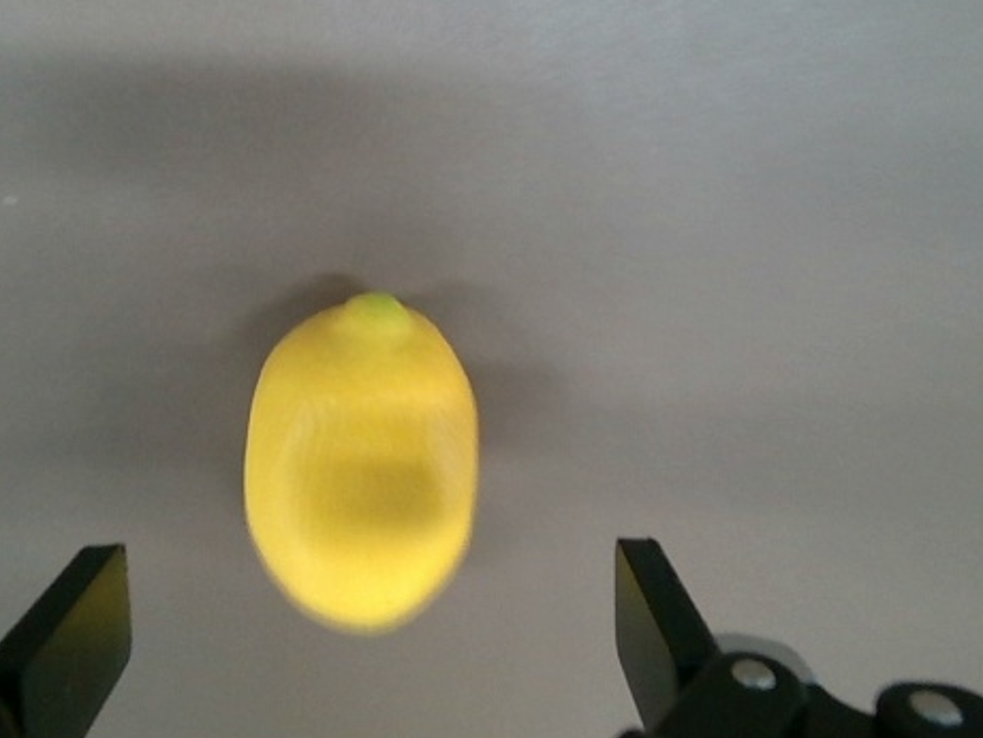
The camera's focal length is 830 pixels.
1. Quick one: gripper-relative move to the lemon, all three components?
Left by 0.004 meters / up by 0.010 meters / forward by 0.035 meters.
